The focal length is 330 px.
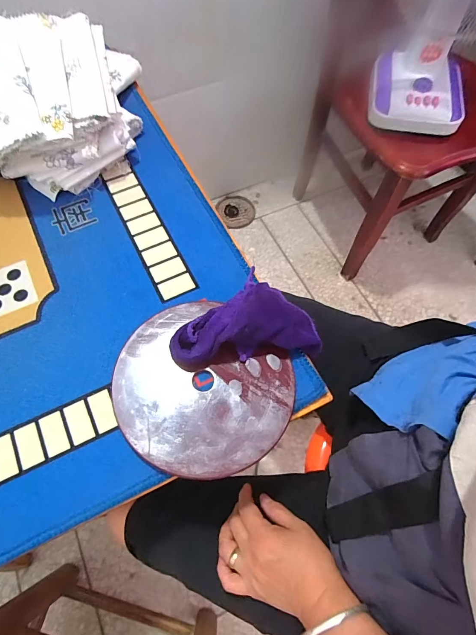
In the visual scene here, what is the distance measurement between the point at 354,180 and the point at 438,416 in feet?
2.563

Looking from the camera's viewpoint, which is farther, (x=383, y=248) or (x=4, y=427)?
(x=383, y=248)

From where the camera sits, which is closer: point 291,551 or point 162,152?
point 291,551

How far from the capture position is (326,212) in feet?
4.323

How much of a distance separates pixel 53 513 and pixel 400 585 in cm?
30.1

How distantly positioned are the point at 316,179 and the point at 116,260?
42.95 inches

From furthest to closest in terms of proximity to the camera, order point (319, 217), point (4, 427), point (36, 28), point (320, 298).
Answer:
point (319, 217)
point (320, 298)
point (36, 28)
point (4, 427)

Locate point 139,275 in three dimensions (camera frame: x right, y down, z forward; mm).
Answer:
(-119, -48, 389)

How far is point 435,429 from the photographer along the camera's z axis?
0.923 ft

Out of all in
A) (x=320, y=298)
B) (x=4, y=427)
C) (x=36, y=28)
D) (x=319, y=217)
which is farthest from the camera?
(x=319, y=217)

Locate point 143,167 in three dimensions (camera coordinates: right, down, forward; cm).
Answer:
(-13.5, -20.6, 46.9)

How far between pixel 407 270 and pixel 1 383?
121.1cm

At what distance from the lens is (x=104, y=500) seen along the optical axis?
0.932 ft

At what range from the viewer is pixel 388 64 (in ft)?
2.768

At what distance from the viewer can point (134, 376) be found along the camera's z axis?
0.328m

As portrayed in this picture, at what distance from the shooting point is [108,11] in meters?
0.797

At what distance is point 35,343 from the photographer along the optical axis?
347 mm

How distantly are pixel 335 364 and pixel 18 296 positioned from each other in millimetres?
415

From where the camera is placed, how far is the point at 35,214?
1.390 ft

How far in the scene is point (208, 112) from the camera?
113.1 centimetres

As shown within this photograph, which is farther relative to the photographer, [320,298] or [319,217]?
[319,217]

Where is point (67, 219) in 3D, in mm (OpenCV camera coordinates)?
(-225, -126, 425)

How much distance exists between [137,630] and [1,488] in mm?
725
